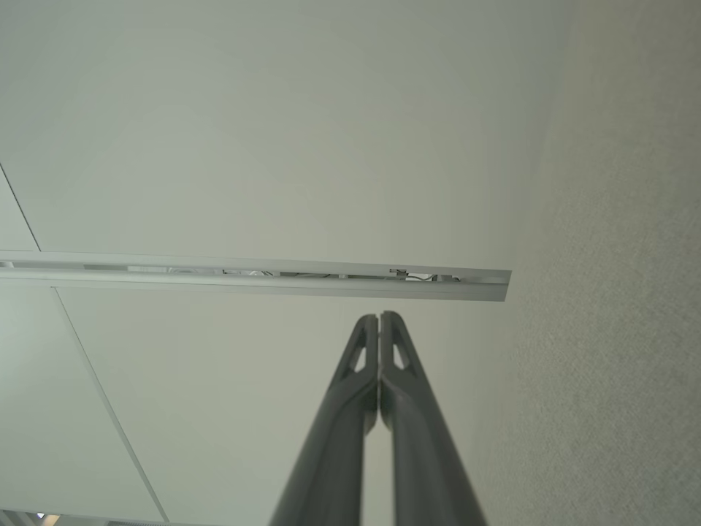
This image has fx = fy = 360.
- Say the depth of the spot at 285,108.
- It's about 644 mm away.
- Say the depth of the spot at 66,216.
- It's about 773 mm away.
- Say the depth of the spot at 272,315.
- It's about 824 mm away.
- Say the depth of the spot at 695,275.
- It's about 149 mm away.
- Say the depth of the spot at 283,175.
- It's about 695 mm away.
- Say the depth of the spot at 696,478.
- It's about 135 mm away.
